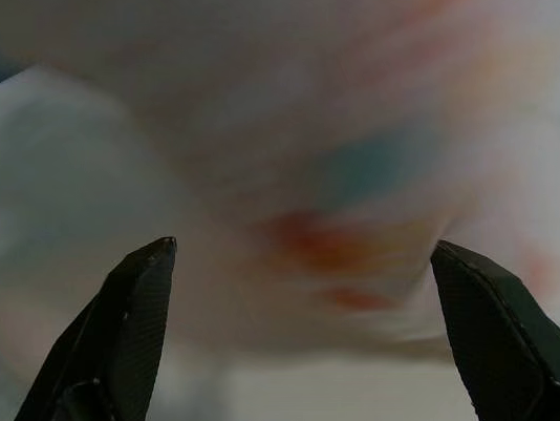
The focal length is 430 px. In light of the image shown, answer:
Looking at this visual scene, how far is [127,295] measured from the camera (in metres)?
0.079

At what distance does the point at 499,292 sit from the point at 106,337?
0.239 ft

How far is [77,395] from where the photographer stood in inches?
2.51

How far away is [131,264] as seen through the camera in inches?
3.67

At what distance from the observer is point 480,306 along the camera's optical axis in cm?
8.5

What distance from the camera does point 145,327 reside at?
0.082 m

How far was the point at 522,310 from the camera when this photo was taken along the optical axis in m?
0.079

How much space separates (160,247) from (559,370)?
8.5 centimetres

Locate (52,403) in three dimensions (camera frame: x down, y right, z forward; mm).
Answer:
(29, -34, 64)

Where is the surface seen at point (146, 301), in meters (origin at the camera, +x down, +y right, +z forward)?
(0.018, -0.026, 0.084)

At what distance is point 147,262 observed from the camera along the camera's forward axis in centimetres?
9.0

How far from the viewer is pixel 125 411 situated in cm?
7.2

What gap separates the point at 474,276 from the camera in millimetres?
89

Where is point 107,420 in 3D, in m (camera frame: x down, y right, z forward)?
(0.034, -0.028, 0.069)
